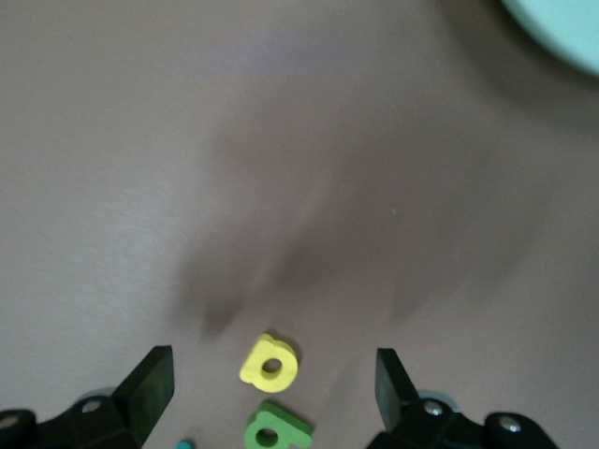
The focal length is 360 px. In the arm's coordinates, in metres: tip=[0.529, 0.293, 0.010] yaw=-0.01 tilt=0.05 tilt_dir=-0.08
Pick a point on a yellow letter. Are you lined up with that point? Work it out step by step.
Yellow letter: pixel (270, 363)
Where the gripper would land: (278, 345)
Gap right in the picture ≈ -0.004 m
Gap up in the picture ≈ -0.012 m
Picture right, in the arm's axes = (cos(yaw), sin(yaw)) = (cos(-0.01), sin(-0.01)) = (1.000, -0.010)
Picture up, in the arm's axes = (-sin(yaw), cos(yaw)) = (0.010, 1.000)
Move = gap right × picture right + gap up × picture up = -0.004 × (1.000, -0.010) + (-0.012) × (0.010, 1.000) = (-0.004, -0.012) m
New position = tip + move = (0.529, 0.293) + (-0.004, -0.012) = (0.525, 0.281) m
Length of the move = √((-0.004)² + (-0.012)²) = 0.013 m
Lined up (within 0.02 m)? 0.013 < 0.02, so yes
